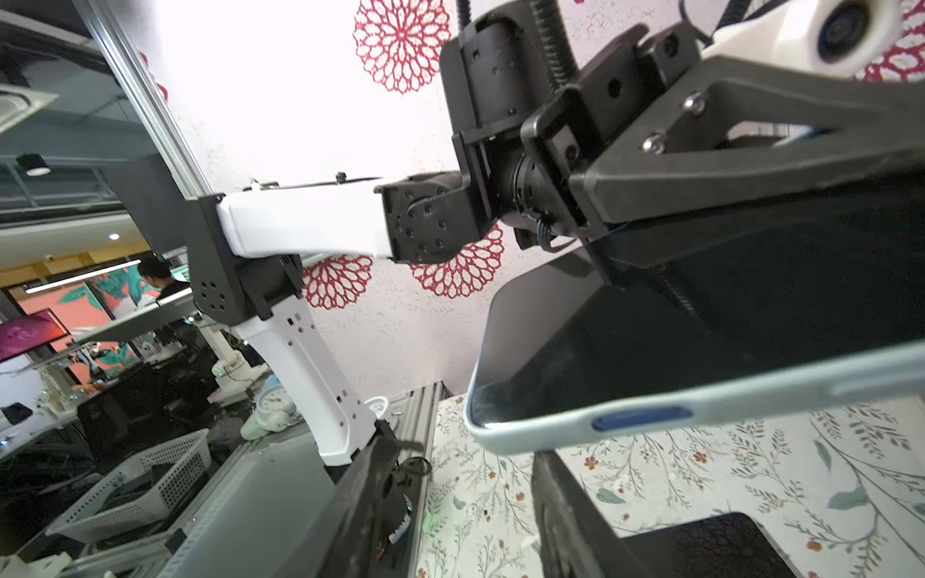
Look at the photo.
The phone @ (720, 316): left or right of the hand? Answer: Right, I think.
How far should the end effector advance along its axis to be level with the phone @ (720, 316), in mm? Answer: 9 mm more.
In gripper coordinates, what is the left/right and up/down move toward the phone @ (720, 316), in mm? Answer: The gripper should go 67 mm right and 43 mm up.
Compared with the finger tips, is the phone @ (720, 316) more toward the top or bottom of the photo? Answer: The phone @ (720, 316) is nearer the top of the photo than the finger tips.
